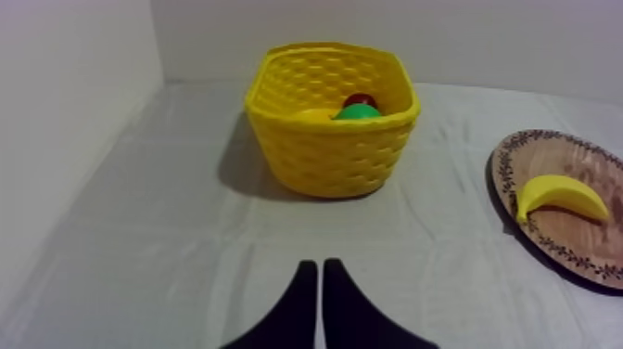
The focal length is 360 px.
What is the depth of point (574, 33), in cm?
53.7
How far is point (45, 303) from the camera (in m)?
0.285
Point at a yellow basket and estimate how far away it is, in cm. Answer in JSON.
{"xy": [332, 157], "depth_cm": 34.9}
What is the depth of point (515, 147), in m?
0.445
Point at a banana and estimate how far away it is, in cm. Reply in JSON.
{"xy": [553, 189], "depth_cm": 34.4}
